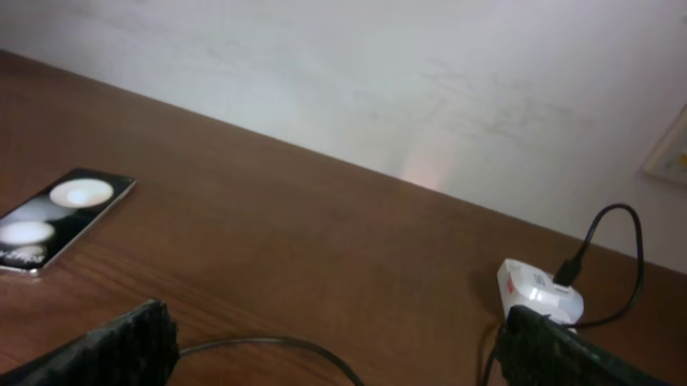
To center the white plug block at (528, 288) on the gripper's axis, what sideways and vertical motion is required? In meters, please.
right by 0.181, down by 0.154

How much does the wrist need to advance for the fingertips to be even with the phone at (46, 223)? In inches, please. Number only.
8.3

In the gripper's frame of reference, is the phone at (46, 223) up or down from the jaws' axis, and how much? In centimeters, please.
down by 9.2

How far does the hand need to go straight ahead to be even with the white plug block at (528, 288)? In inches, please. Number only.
7.7

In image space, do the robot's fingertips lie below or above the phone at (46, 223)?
below

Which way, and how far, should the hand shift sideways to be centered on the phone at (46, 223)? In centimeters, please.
left by 28.1

